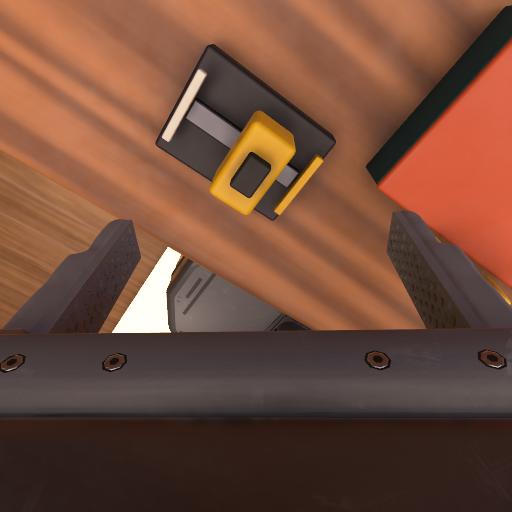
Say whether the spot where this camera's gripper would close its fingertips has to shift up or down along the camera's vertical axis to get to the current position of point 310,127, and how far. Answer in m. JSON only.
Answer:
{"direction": "up", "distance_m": 0.082}

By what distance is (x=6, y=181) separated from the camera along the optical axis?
1.182 meters

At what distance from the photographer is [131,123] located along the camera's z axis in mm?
287

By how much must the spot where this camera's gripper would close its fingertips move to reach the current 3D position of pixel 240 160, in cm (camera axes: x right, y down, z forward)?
(-1.2, -5.0, 6.4)

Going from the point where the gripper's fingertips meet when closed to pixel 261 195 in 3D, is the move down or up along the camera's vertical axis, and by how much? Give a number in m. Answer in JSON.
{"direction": "up", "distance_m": 0.030}

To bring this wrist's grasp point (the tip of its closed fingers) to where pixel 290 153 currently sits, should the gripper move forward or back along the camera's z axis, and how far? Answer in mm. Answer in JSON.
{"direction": "forward", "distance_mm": 61}

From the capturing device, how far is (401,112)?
274mm

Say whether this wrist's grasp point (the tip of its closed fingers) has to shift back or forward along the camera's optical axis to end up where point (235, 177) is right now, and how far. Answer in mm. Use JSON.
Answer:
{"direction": "forward", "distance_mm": 60}

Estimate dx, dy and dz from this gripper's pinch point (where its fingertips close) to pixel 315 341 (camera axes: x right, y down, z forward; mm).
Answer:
(10, 26, -89)

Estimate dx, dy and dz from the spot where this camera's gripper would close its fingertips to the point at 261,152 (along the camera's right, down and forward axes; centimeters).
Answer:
(0.1, -5.4, 6.1)

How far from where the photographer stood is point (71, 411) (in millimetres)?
64

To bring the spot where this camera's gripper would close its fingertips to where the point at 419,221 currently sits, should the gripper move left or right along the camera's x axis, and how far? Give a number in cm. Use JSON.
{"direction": "right", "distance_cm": 6.2}

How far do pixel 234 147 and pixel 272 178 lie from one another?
31 mm

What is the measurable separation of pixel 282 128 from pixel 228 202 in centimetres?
6.1

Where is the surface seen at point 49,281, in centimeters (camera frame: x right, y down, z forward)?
(-6.8, 0.8, 12.2)

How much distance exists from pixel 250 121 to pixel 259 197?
0.157 feet

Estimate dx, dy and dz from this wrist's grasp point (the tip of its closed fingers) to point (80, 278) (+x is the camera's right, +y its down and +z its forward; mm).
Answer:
(-60, 17, -41)

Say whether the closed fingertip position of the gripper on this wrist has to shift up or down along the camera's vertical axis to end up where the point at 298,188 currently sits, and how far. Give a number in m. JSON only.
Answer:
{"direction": "up", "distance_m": 0.040}

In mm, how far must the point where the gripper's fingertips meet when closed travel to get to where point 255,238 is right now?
171

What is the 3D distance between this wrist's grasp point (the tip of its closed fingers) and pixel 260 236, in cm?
17.0
